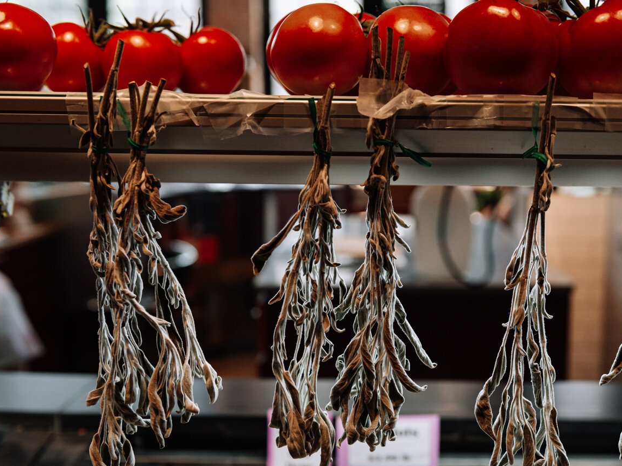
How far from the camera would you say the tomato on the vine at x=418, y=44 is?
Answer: 724 millimetres
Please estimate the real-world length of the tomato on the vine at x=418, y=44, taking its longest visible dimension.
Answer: 64 millimetres
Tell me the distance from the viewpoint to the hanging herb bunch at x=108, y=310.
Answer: 696 millimetres
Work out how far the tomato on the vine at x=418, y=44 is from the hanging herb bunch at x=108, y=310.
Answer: 268 millimetres
